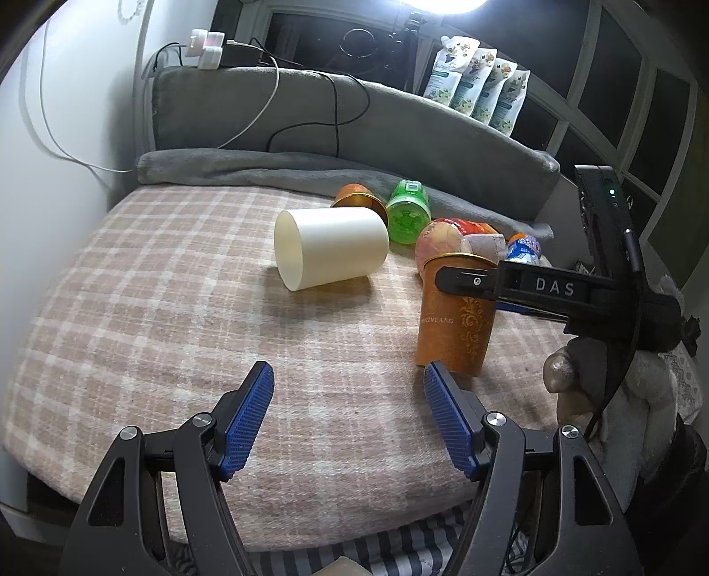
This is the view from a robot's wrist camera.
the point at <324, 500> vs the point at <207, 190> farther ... The point at <207, 190>.
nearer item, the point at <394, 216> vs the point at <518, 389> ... The point at <518, 389>.
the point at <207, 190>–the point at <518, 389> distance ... 0.48 metres.
